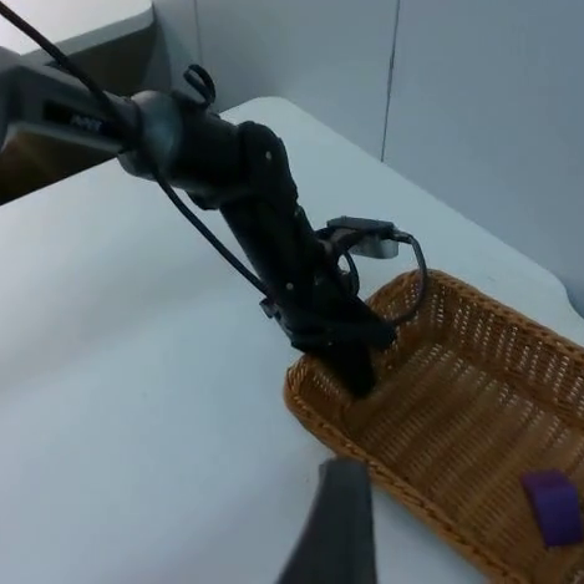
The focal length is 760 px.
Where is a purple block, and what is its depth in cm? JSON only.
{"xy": [552, 493], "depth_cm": 58.7}
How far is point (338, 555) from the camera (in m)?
0.085
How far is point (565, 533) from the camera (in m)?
0.584
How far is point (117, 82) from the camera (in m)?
1.356
